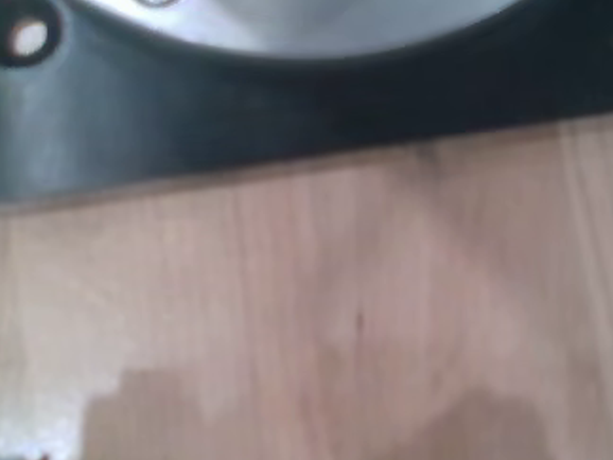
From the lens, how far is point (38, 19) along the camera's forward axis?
0.18 meters

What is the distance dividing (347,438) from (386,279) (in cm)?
2.5

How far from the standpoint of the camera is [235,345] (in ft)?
0.59

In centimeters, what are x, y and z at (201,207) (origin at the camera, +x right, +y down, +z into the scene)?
(-1.6, -0.4, 18.1)

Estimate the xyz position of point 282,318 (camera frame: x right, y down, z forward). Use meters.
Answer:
(-0.004, 0.014, 0.180)

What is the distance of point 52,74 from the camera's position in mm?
178

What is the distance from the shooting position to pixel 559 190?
0.18 metres

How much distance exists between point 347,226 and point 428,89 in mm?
25

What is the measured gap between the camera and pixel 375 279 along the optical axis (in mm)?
179

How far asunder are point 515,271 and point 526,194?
12mm

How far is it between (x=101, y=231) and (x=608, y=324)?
0.08m

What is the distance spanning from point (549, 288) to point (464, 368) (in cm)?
1.8

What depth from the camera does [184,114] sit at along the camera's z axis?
17.7 cm

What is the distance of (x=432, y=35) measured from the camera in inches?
6.45

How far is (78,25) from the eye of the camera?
0.585 ft

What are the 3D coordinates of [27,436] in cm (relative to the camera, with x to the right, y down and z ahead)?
(-4.1, 3.1, 18.0)

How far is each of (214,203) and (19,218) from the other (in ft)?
0.10

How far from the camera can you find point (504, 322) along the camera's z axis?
0.585 feet
